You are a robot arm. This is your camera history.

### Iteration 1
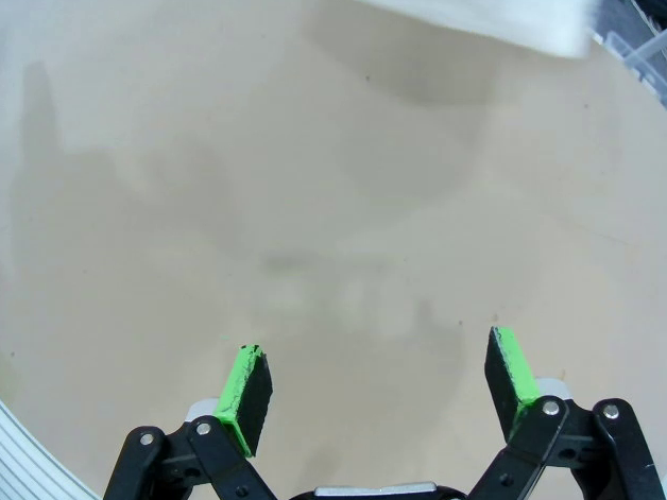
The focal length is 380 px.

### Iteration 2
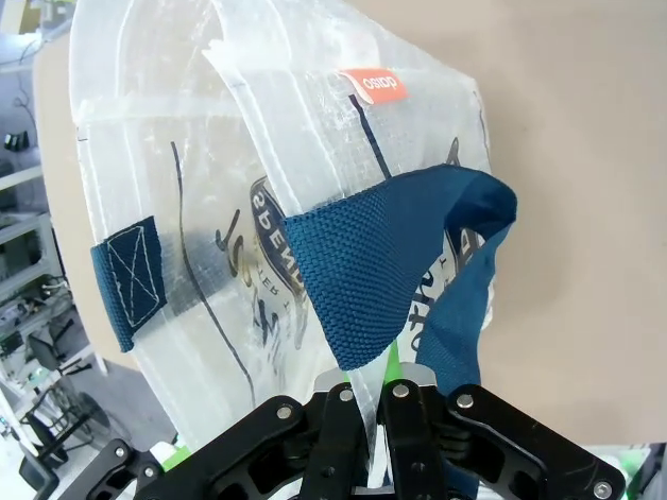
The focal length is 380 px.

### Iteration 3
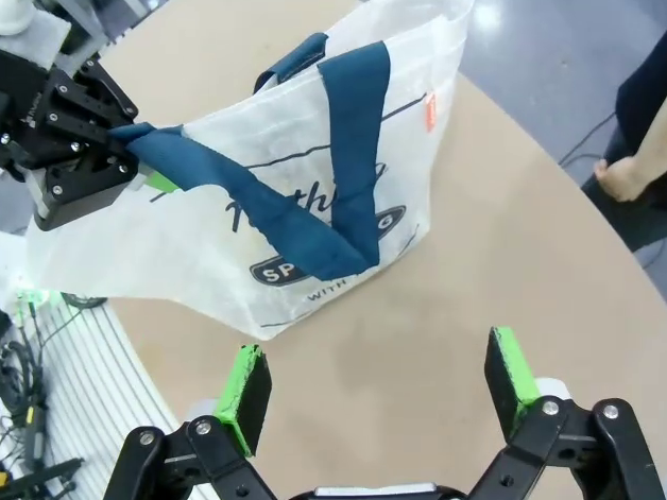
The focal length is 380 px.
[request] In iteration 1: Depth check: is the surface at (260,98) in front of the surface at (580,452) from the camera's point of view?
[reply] No
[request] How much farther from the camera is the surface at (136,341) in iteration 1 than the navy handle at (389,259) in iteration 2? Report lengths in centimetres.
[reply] 14.1 cm
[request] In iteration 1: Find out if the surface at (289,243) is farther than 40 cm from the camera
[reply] No
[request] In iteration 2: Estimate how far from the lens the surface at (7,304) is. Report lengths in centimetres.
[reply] 180.6 cm
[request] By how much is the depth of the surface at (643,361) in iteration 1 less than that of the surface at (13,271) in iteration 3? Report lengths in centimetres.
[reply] 35.4 cm
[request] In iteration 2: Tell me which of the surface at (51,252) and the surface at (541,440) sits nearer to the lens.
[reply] The surface at (541,440)
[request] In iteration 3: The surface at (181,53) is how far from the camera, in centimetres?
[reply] 58.3 cm
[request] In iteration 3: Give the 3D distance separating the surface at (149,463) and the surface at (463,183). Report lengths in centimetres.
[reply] 45.4 cm
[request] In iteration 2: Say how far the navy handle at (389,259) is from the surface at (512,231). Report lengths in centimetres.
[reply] 29.9 cm
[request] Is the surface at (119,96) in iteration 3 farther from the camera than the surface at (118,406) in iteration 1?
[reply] No
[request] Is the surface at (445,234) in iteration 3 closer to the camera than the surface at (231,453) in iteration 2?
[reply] No
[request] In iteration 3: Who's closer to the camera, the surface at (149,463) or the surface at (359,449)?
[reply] The surface at (149,463)
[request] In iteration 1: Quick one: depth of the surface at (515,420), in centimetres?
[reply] 9.2 cm
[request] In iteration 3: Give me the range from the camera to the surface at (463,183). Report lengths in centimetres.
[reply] 45.7 cm
